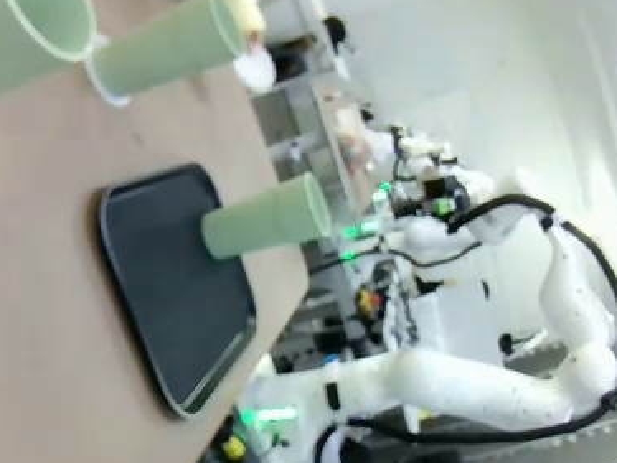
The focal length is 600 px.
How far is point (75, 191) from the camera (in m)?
0.56
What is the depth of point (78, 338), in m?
0.52
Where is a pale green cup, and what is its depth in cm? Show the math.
Pixel: (286, 215)
Edges: (204, 242), (326, 201)
Apparent size = √((326 - 204)² + (242 - 201)²) = 129 px
True size ≈ 17.3 cm
Distance = focal length × true size / apparent size = 600 × 17.3 / 129 = 80.5 cm
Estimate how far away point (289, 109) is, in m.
4.26
